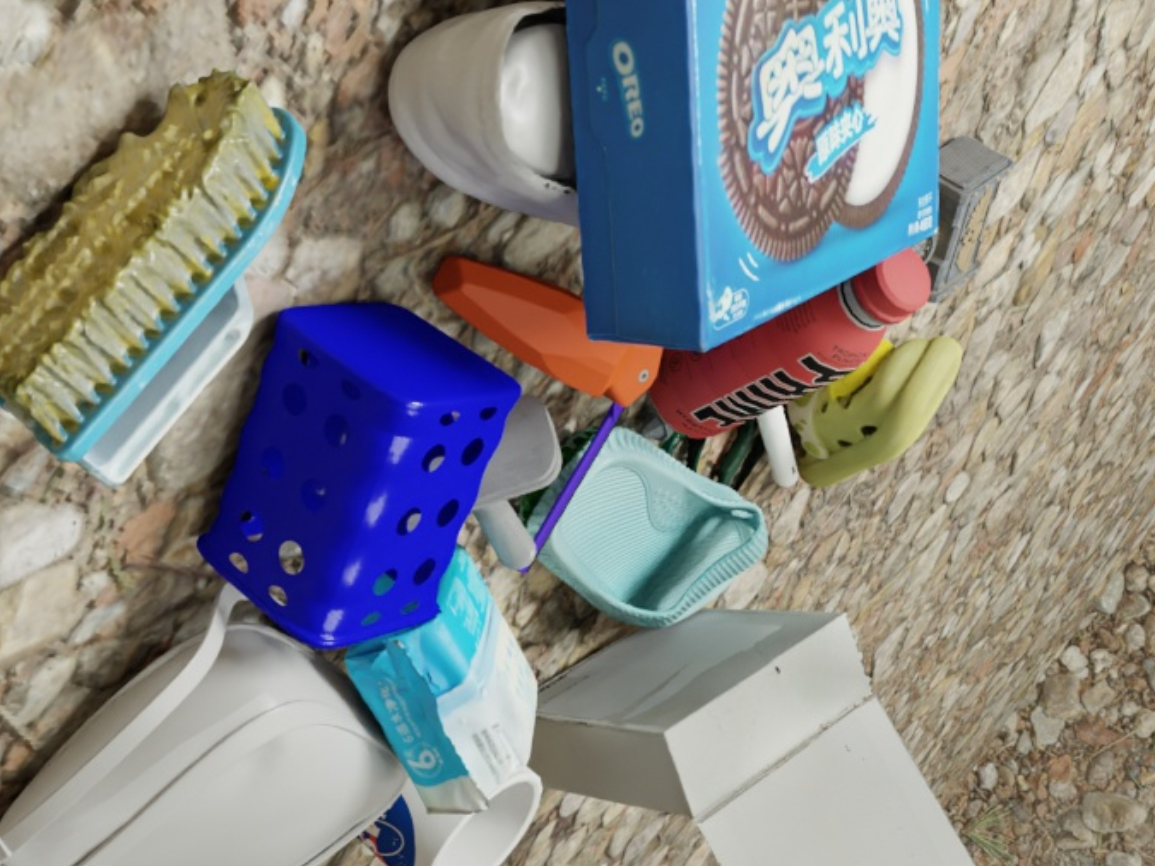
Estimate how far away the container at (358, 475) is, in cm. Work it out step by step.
Opposite edges: (415, 313), (290, 637)
Real span parallel to the image plane ≈ 14.3 cm
Span in pixels = √((415 - 290)² + (637 - 313)²) = 347 px
Focal length ≈ 1570 px
Depth = focal length × real span / span in pixels = 1570 × 14.3 / 347 = 64.7 cm
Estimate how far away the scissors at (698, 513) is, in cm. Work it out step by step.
Opposite edges: (672, 432), (672, 624)
Real span parallel to the image plane ≈ 12.9 cm
Span in pixels = 624 - 432 = 192 px
Depth = focal length × real span / span in pixels = 1570 × 12.9 / 192 = 105.5 cm
